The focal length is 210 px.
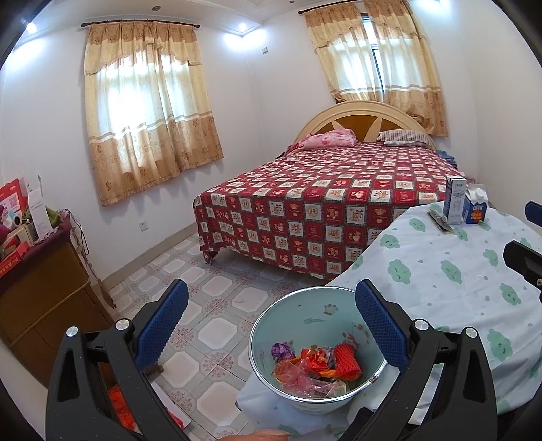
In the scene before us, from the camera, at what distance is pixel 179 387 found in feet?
2.199

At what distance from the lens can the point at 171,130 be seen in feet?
5.903

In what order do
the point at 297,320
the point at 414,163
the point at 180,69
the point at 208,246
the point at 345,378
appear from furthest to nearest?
the point at 180,69 > the point at 208,246 > the point at 414,163 > the point at 297,320 > the point at 345,378

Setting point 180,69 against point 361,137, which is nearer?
point 180,69

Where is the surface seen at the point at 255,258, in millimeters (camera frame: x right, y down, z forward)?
(-99, 217, 1285)

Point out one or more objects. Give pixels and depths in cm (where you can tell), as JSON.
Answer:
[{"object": "dark flat wrapper", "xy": [439, 221], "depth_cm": 42.2}, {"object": "blue juice carton", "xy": [475, 208]}, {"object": "wooden cabinet", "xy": [41, 288]}, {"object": "red patterned cover", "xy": [332, 204], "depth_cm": 83.1}, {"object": "pale green enamel bowl", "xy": [346, 312], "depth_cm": 36.0}, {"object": "white milk carton", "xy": [455, 201]}]

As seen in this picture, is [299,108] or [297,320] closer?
[297,320]

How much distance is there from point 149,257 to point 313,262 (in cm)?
164.6

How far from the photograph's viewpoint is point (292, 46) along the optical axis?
2.179m

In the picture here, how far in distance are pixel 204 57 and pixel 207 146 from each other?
4.250 feet

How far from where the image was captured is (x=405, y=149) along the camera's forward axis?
159.4 cm

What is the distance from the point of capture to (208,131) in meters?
2.211

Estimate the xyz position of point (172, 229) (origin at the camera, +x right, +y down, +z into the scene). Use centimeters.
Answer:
(-104.9, 6.2, 205.6)

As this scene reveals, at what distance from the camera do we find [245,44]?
8.079ft

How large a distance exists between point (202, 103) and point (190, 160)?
2.374ft

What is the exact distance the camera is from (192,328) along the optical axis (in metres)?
1.026

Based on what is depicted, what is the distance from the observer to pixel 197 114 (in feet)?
6.763

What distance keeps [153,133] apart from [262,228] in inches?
59.61
